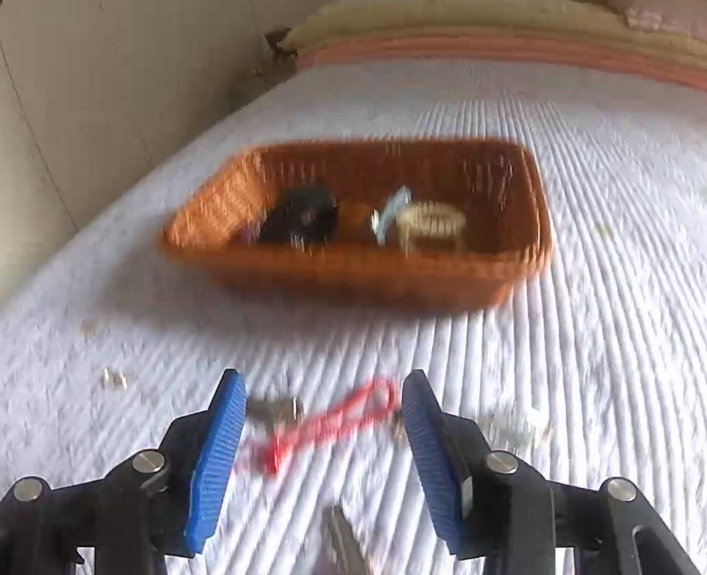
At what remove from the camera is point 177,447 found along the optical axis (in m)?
0.081

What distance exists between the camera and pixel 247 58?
1.761 m

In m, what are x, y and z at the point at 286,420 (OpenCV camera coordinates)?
(-0.039, 0.079, 0.239)

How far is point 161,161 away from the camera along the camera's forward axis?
1.402 m

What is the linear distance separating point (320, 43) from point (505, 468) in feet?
4.074

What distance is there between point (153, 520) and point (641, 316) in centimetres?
31.7

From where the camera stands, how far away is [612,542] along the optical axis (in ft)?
0.177

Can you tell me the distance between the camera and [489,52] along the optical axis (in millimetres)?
939

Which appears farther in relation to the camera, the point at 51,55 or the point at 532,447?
the point at 51,55

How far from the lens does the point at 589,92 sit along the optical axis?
0.687 m

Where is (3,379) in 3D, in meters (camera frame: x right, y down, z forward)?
(-0.325, 0.089, 0.285)

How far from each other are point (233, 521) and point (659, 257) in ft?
1.252

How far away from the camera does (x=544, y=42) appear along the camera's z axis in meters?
0.877

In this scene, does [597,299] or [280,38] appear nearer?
[597,299]

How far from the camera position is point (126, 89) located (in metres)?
1.172

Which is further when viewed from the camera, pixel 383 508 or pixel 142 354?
pixel 142 354

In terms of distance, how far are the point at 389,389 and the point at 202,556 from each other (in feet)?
0.478

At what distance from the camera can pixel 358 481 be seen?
0.206 metres

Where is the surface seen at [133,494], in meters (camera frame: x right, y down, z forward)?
(-0.040, 0.039, 0.063)

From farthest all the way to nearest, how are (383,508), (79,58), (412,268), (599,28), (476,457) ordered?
(79,58) → (599,28) → (412,268) → (383,508) → (476,457)

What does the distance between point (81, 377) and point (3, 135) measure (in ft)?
3.285

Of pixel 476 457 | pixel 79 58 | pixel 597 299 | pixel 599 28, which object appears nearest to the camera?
pixel 476 457

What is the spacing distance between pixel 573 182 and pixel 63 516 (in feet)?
1.594
